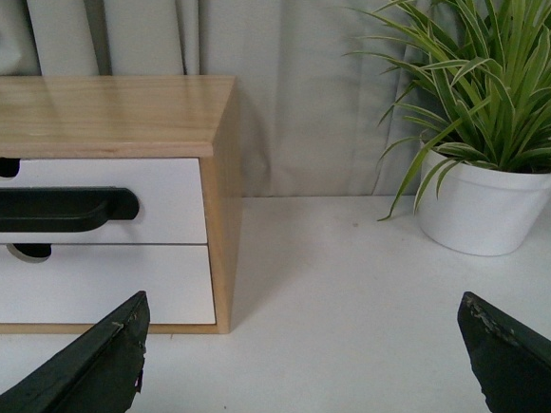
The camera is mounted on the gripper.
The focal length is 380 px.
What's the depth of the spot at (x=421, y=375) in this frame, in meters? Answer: 0.36
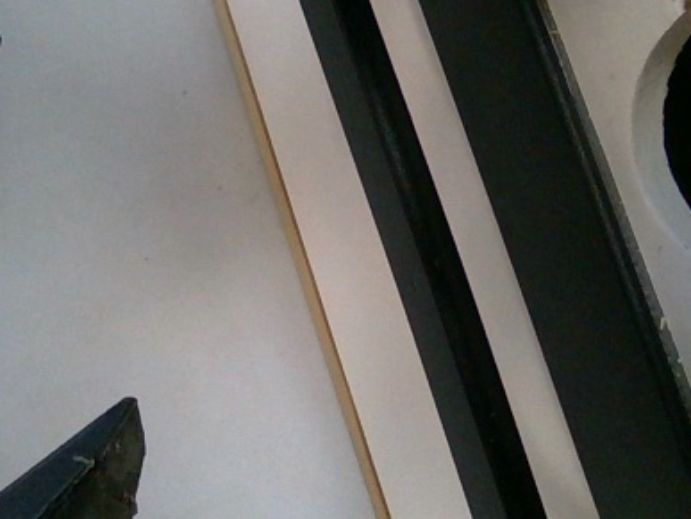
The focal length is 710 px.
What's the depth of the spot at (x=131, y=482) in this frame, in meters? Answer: 0.10
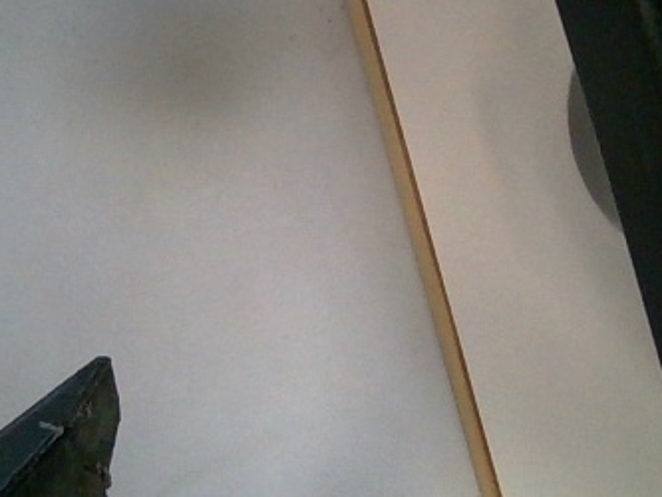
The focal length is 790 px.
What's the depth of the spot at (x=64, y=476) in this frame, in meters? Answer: 0.09
